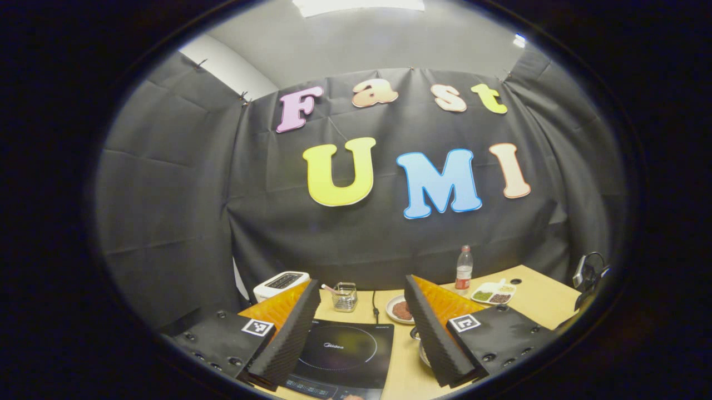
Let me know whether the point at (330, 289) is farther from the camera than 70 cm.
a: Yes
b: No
b
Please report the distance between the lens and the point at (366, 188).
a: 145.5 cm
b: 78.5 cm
b
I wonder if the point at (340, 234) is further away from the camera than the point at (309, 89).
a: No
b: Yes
a
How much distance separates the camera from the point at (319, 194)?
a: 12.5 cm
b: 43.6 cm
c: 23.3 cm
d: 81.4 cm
d
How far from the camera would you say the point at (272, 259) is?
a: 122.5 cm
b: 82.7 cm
b
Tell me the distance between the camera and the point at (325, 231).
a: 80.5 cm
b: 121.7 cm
a
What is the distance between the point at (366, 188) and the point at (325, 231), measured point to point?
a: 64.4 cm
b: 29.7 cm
b
